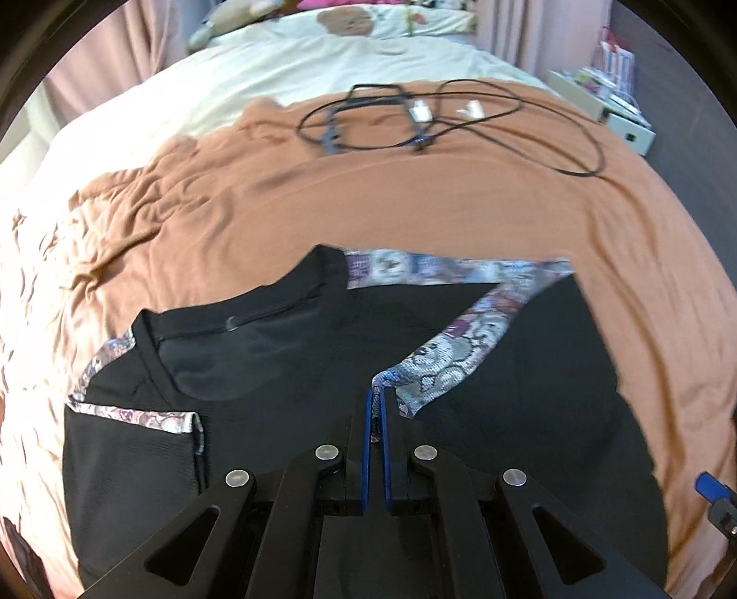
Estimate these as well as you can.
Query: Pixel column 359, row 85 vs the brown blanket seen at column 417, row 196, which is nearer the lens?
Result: the brown blanket seen at column 417, row 196
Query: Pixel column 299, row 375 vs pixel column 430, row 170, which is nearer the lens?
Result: pixel column 299, row 375
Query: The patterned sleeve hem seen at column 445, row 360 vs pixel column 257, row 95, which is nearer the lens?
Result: the patterned sleeve hem seen at column 445, row 360
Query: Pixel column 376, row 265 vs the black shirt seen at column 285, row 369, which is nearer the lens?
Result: the black shirt seen at column 285, row 369
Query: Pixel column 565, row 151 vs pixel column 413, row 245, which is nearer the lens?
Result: pixel column 413, row 245
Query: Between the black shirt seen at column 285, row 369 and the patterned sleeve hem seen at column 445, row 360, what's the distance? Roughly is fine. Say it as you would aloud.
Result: eleven centimetres
